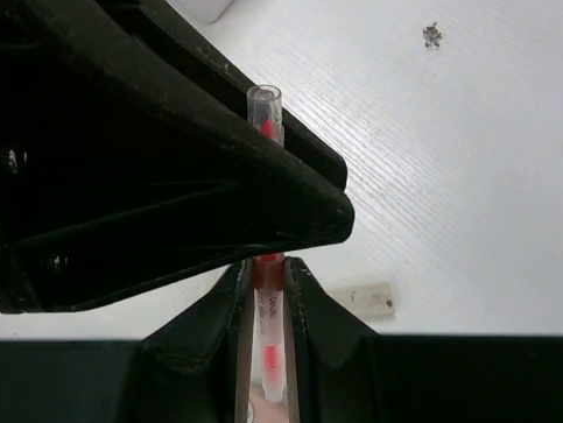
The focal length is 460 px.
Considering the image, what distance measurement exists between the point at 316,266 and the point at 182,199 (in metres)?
0.237

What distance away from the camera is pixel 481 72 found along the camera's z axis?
33.9cm

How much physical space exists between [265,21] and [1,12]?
13.68 inches

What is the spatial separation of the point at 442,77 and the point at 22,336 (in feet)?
1.252

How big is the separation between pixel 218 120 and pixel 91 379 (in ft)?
0.218

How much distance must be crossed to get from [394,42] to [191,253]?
30.3 centimetres

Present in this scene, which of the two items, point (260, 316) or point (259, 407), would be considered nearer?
point (260, 316)

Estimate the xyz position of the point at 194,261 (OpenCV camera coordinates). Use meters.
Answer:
(-0.022, 0.012, 0.114)

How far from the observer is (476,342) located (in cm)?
3.4

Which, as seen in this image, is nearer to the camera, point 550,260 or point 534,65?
point 550,260

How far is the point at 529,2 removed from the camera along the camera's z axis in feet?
1.131

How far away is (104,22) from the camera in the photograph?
0.076 meters

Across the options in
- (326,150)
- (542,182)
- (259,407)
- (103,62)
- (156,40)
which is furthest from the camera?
(542,182)

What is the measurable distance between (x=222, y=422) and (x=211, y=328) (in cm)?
1.9

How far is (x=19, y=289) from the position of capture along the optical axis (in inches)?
3.67

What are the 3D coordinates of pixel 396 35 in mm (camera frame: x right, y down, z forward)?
(90, -138, 358)

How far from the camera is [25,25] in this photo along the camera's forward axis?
62 mm

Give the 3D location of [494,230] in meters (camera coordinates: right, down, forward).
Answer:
(0.144, 0.013, 0.313)

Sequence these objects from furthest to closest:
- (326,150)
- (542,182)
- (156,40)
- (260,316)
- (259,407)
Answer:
(542,182), (259,407), (260,316), (326,150), (156,40)

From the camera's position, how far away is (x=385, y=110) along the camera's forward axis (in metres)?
0.346

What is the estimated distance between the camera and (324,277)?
326 millimetres

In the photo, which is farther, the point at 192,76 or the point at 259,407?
the point at 259,407

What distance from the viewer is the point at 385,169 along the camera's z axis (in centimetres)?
33.6
